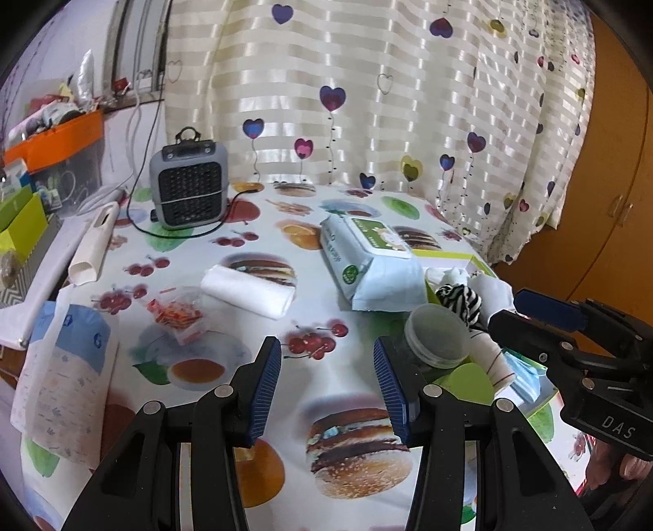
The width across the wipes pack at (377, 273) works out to 9.7 centimetres.
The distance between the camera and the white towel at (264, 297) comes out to 25.5 centimetres.
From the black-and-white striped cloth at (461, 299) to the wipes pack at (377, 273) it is 10.0 centimetres.
